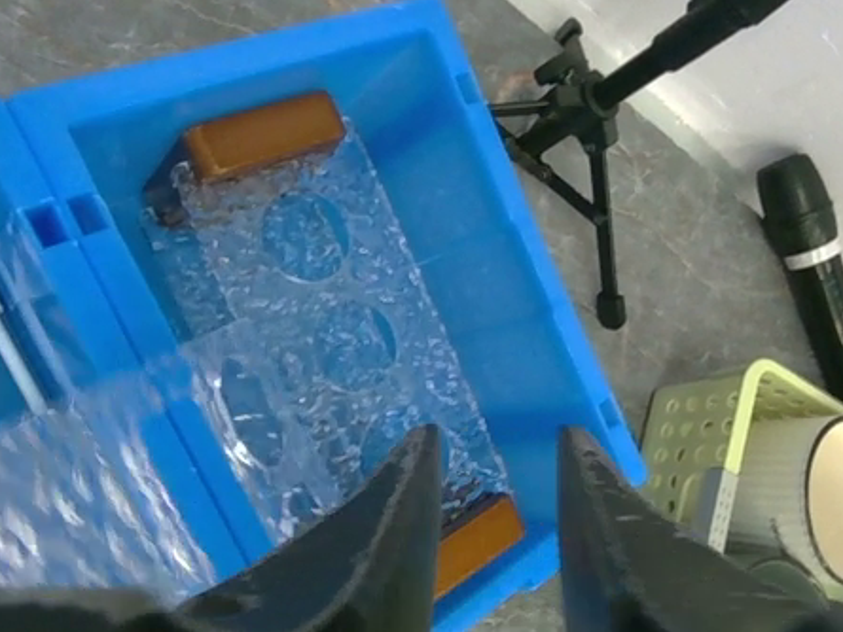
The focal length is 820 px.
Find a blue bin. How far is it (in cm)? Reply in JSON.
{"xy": [379, 55], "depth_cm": 29.5}
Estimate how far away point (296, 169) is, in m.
0.303
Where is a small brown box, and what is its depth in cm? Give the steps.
Location: (262, 137)
Opposite edges: (190, 158), (338, 115)
Size in pixels = sqrt((338 - 190)**2 + (158 - 115)**2) = 154 px
True size ~ 5.6 cm
Distance = focal length * true size / size in pixels = 820 * 5.6 / 154 = 29.8 cm
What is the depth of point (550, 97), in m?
0.398
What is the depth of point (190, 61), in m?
0.245
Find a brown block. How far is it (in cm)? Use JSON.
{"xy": [485, 530], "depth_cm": 31.8}
